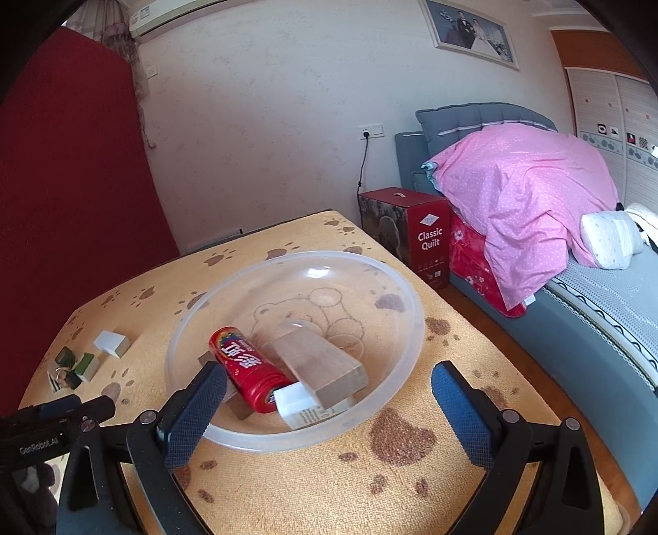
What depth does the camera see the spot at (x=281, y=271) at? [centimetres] The camera is 30.3 centimetres from the spot at (x=281, y=271).
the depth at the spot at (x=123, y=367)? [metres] Roughly 0.227 metres from the viewpoint.
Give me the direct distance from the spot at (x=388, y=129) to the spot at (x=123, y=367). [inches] Just about 69.7 inches.
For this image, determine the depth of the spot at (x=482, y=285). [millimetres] Looks like 1074 millimetres.
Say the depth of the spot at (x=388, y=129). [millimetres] 1404 millimetres from the camera.
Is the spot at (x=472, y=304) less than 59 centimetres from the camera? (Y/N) N
